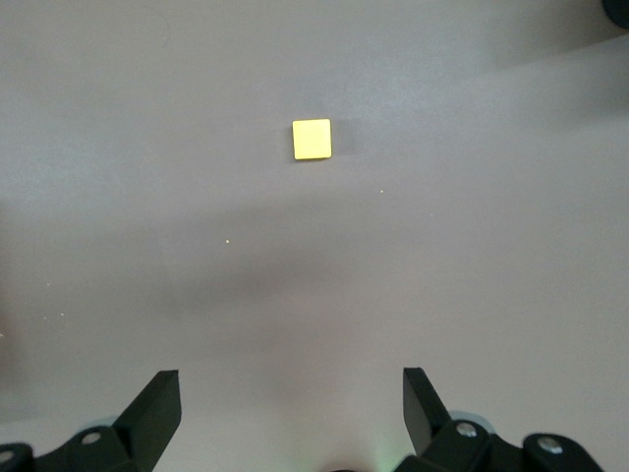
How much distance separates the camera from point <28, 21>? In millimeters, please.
529 millimeters

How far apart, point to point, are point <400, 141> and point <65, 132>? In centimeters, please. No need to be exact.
50 centimeters

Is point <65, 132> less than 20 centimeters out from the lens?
no

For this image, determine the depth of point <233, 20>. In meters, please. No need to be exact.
0.52 meters

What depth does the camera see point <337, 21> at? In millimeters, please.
512 millimeters

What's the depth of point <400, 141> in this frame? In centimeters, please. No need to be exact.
54 centimeters

